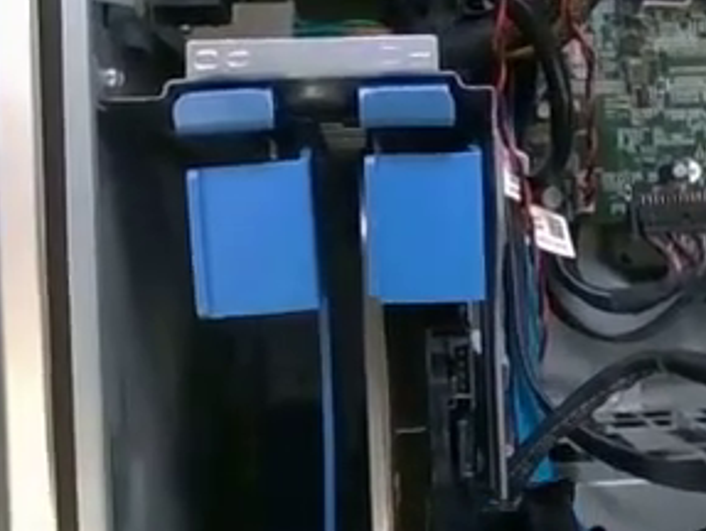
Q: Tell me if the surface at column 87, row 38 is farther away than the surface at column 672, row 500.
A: No
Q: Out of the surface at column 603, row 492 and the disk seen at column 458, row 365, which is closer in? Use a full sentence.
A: Checking the surface at column 603, row 492 against the disk seen at column 458, row 365, the one with less depth is the disk seen at column 458, row 365.
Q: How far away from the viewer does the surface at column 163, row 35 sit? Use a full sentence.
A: The photo places the surface at column 163, row 35 at a depth of 187 millimeters.
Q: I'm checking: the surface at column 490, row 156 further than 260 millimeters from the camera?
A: No
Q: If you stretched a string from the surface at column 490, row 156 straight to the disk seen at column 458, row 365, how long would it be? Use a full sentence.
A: The vector from the surface at column 490, row 156 to the disk seen at column 458, row 365 has a length of 38 millimeters.
